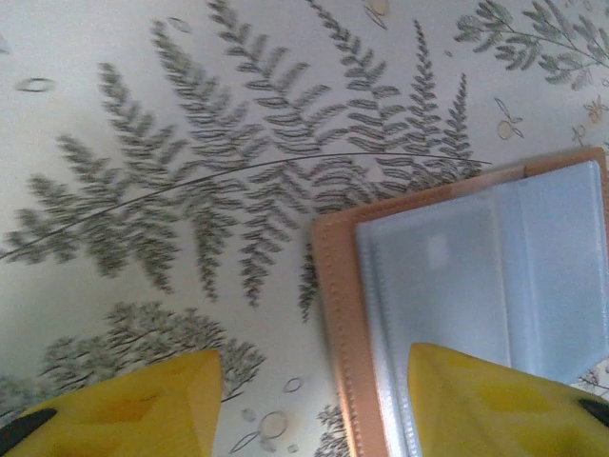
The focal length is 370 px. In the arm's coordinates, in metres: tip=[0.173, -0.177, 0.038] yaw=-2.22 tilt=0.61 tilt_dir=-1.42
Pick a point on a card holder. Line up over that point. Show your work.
Card holder: pixel (491, 275)
Going straight down, the gripper lands at: (278, 336)
Offset right in the image ≈ 0.085 m
Offset up in the image ≈ 0.014 m
Image right, in the arm's axes = (cos(yaw), sin(yaw)) = (cos(-2.22), sin(-2.22)) = (-0.605, -0.797)
Image up, in the arm's axes = (-sin(yaw), cos(yaw)) = (0.797, -0.605)
Move = offset right · image right + offset up · image up = 0.085 · (-0.605, -0.797) + 0.014 · (0.797, -0.605) = (-0.040, -0.076) m
New position = tip + move = (0.173, -0.177) + (-0.040, -0.076) = (0.133, -0.253) m
Length of the move = √((-0.040)² + (-0.076)²) = 0.086 m
Lined up before moving (within 0.02 m)? 0.086 ≥ 0.02, so no
